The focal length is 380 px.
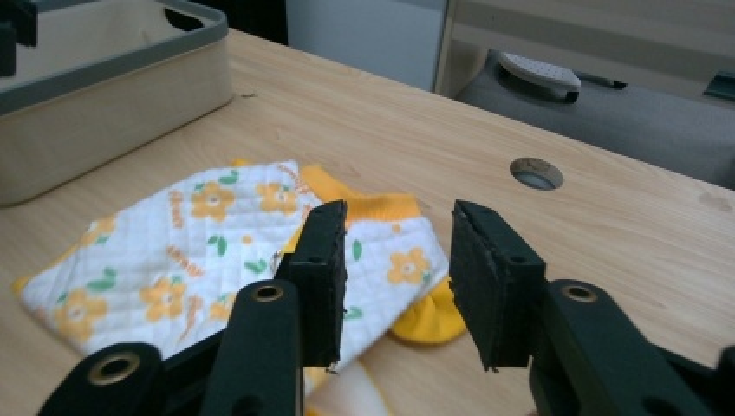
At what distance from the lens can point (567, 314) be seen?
6.1 cm

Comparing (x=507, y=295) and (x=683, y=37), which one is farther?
(x=683, y=37)

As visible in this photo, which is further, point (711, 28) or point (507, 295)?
point (711, 28)

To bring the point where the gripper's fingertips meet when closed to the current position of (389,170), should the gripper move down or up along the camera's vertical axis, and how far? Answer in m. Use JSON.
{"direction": "up", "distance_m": 0.041}

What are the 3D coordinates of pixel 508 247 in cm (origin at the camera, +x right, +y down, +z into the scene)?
(2.9, 0.8, 7.7)

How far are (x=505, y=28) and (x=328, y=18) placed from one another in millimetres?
647

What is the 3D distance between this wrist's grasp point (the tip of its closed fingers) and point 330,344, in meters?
0.045

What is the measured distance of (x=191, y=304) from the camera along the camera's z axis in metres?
0.228

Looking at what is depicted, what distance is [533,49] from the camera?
1.215 metres

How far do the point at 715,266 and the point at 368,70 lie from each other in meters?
1.373

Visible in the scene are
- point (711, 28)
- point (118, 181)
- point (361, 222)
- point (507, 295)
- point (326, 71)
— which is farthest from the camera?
point (711, 28)

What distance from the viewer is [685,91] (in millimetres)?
1050

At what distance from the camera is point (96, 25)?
0.434 meters

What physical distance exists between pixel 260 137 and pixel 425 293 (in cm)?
23.8

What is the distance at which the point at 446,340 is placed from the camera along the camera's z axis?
0.758 feet

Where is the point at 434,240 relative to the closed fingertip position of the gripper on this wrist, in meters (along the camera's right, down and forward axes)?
(0.038, 0.016, 0.149)

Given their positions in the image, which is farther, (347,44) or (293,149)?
(347,44)

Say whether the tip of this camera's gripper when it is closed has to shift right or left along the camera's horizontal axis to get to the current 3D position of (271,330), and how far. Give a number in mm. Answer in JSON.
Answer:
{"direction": "left", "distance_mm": 24}

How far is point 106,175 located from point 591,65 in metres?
1.295

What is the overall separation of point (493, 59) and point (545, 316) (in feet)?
6.858

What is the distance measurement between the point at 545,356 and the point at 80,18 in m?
0.555

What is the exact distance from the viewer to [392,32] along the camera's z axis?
1.367m

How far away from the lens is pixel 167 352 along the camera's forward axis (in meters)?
0.208

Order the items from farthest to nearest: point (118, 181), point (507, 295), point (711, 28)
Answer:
point (711, 28) > point (118, 181) > point (507, 295)

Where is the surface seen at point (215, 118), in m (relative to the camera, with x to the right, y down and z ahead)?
(-0.163, -0.096, 0.405)

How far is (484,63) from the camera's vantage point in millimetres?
1818

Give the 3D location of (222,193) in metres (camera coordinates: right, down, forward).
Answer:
(-0.102, -0.010, 0.267)
